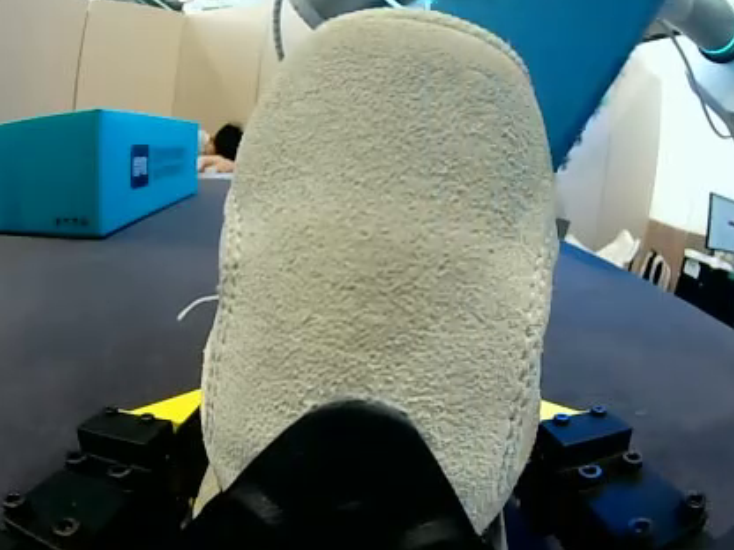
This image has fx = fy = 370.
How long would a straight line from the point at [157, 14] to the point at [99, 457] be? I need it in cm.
Around 291.5 centimetres.
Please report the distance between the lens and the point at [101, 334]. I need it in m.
Looks like 0.170 metres.
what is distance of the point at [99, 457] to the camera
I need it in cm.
Roughly 5.8 centimetres from the viewpoint.
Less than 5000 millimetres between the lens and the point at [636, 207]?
yep
